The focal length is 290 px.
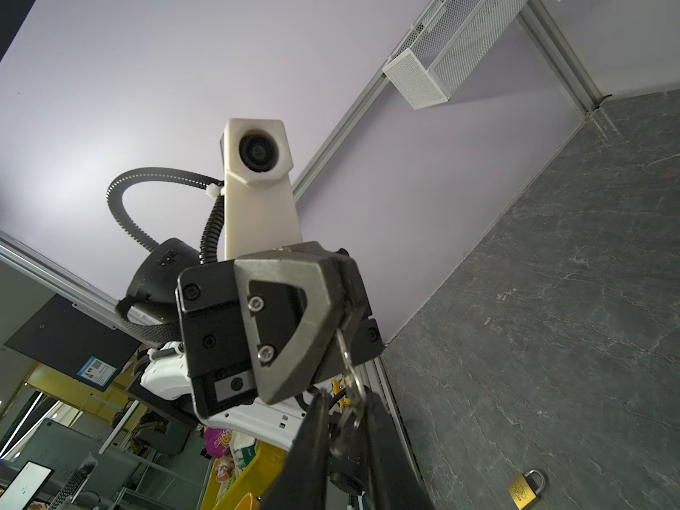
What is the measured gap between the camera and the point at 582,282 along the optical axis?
0.410 meters

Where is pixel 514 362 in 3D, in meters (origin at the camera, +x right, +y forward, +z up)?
(0.259, 0.425, -0.148)

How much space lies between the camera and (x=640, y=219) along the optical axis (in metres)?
0.391

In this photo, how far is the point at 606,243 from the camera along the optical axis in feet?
1.355

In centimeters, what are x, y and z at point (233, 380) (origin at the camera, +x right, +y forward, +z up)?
(-5.4, 14.8, -5.9)

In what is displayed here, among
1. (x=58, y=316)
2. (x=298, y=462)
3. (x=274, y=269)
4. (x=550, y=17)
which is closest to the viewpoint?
(x=298, y=462)

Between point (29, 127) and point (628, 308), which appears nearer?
point (628, 308)

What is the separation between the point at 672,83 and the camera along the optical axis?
0.469 m

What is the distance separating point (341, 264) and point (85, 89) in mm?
732

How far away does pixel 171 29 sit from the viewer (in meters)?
0.528

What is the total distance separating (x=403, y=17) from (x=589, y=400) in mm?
657

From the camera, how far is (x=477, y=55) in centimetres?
43.8

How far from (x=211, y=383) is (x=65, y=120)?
69.8 centimetres

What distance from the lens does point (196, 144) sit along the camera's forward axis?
0.588m

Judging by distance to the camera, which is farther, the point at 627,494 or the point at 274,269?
the point at 627,494

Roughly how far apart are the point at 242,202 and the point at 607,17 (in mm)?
714

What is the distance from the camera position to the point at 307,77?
1.861 ft

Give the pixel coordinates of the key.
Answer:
(345, 358)
